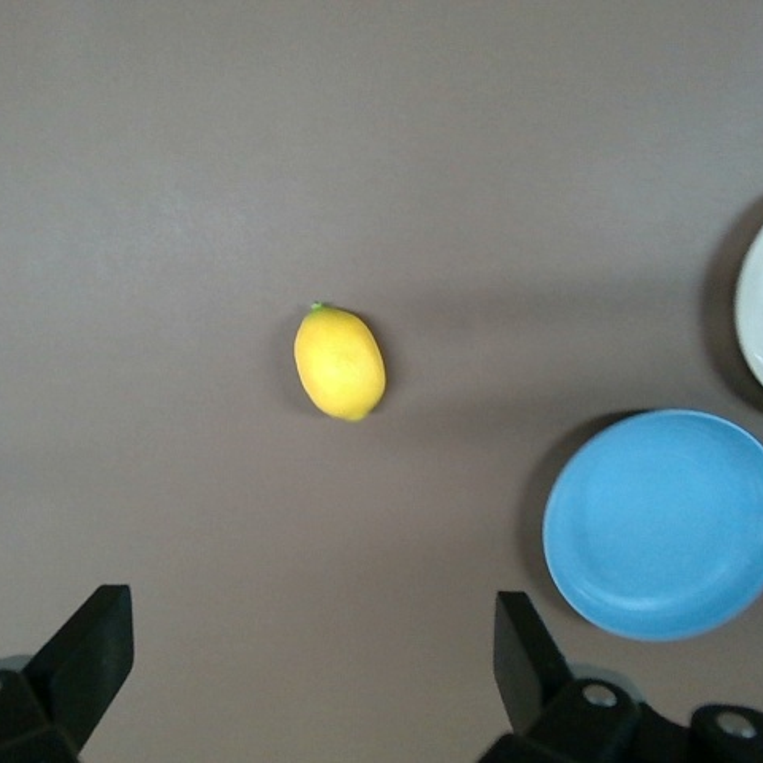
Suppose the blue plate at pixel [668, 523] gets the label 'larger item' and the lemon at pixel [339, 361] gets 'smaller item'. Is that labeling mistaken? No
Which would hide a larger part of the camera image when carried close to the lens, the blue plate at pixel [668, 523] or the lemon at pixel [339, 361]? The blue plate
